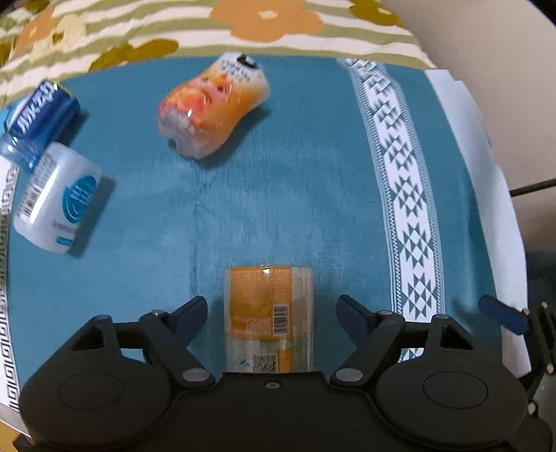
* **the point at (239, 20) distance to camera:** 47.1 centimetres
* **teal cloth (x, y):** (243, 195)
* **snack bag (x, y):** not in this picture
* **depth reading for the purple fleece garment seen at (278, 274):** not in view
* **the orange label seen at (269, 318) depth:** 13.8 centimetres
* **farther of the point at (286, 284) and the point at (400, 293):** the point at (400, 293)
